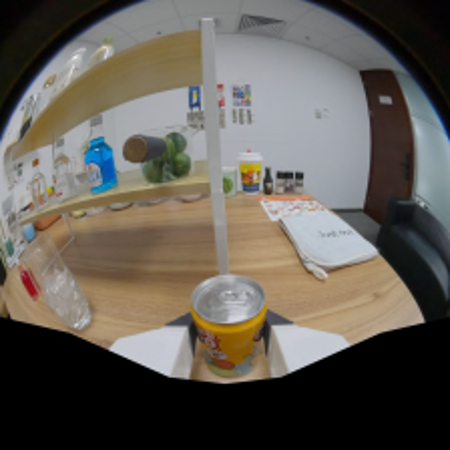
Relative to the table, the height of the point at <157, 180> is 16.5 centimetres.
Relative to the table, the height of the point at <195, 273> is 0.0 centimetres.
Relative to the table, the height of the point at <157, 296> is 0.0 centimetres.
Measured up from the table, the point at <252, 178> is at 6.5 centimetres.
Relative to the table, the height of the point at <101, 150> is 21.0 centimetres.
